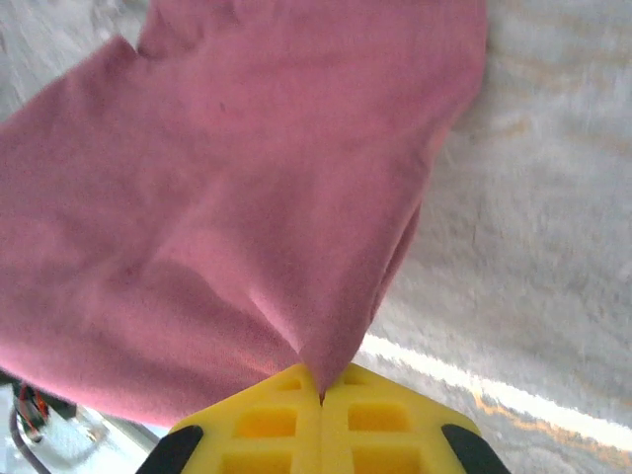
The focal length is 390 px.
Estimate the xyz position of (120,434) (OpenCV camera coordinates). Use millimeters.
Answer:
(-160, 160, 311)

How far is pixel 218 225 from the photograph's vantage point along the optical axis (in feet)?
0.67

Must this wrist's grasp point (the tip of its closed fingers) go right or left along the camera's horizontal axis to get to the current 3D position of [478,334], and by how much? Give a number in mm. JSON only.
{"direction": "right", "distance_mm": 68}

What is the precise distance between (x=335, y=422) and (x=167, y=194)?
0.21 metres

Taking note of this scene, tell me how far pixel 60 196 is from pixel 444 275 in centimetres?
24.8

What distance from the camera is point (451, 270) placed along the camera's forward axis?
0.554ft

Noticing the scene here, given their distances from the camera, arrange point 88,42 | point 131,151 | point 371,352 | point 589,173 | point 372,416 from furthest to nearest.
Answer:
point 88,42
point 131,151
point 371,352
point 589,173
point 372,416

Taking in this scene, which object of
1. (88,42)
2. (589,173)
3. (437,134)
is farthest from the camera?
(88,42)

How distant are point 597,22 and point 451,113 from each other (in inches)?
2.24

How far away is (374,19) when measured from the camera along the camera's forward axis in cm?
17.9

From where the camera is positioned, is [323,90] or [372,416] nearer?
[372,416]

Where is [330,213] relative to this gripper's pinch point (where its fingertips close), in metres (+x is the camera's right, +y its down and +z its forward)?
(0.005, -0.046, 0.085)

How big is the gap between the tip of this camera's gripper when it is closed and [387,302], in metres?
0.10

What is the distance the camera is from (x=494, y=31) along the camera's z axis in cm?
15.7

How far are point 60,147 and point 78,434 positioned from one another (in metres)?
0.26

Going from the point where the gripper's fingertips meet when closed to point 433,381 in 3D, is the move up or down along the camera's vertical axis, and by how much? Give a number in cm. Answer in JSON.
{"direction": "down", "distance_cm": 3.0}

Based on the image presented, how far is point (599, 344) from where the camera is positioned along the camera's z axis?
0.14 meters

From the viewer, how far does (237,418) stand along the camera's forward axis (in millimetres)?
68

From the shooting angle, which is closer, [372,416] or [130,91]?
[372,416]

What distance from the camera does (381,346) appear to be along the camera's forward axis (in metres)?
0.19

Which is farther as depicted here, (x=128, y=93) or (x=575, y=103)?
(x=128, y=93)

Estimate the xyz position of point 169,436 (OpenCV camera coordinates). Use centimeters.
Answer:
(-2.4, 3.2, 6.1)

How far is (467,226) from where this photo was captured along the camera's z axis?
16.5 centimetres

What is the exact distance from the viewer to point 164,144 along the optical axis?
0.25 meters

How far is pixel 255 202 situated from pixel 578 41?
0.15 meters

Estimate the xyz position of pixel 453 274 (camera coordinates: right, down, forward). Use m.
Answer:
(0.060, 0.016, 0.168)

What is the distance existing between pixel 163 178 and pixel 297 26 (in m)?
0.12
